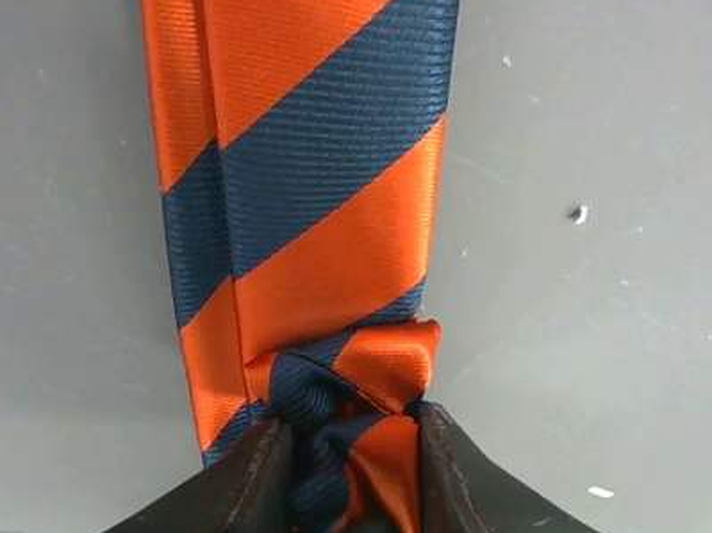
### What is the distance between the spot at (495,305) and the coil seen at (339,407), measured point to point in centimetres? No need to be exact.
4 centimeters

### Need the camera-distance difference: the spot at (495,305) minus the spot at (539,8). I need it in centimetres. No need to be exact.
3 centimeters

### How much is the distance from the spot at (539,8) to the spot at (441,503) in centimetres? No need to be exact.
7 centimeters

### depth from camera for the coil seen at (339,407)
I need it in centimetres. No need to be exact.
13 centimeters

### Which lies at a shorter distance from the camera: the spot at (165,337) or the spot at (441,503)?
the spot at (441,503)

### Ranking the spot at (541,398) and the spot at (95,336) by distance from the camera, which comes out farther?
the spot at (541,398)

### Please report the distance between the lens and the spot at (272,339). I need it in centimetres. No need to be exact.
13 centimeters

